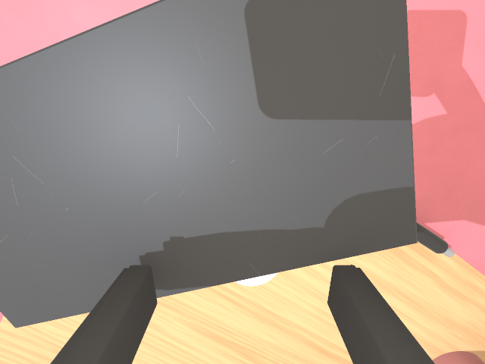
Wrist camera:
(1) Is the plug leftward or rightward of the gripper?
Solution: right
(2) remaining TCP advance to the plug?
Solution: 2.5 inches
